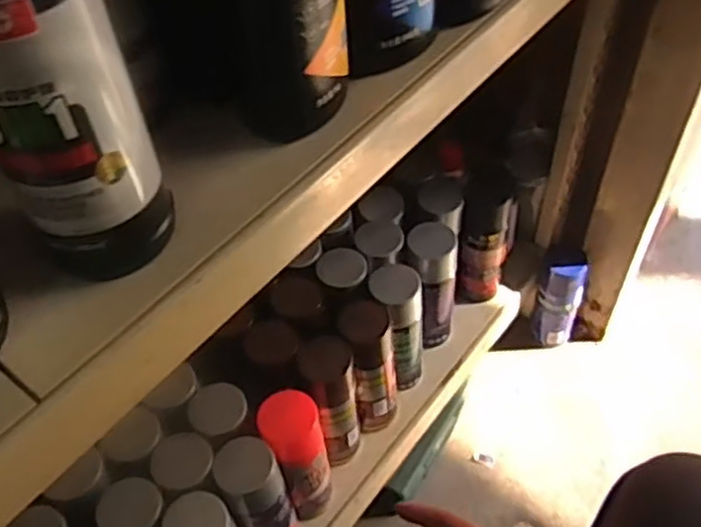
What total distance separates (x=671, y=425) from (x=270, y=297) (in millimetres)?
657

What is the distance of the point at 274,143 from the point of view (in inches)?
19.80

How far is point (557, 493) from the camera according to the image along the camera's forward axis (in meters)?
1.048

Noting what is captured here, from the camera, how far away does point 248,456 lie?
0.711 meters

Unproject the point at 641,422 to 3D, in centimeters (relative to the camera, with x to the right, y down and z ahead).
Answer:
(44.3, 24.2, 109.0)

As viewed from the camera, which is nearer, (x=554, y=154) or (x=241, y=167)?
(x=241, y=167)

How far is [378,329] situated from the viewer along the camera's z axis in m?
0.816

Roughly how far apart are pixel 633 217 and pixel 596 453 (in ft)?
1.164

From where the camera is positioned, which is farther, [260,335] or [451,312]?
[451,312]

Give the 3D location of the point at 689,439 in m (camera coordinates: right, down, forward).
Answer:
(0.503, 0.261, 1.062)

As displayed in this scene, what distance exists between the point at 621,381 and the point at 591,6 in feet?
1.967

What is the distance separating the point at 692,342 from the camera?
1.146 metres

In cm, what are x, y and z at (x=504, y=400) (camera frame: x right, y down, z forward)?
(24.3, 21.6, 112.8)

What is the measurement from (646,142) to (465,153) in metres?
0.233

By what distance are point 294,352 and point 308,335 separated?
0.028 m

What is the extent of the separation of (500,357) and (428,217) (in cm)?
35.1

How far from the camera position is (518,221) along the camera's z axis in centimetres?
105.4

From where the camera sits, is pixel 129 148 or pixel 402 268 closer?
pixel 129 148

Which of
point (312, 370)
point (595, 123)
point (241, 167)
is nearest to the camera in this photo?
point (241, 167)

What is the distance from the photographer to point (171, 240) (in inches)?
17.58

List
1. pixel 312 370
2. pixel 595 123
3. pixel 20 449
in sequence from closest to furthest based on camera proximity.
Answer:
pixel 20 449 < pixel 312 370 < pixel 595 123

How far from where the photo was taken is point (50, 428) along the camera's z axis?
380 millimetres

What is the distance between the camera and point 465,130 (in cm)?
98.1
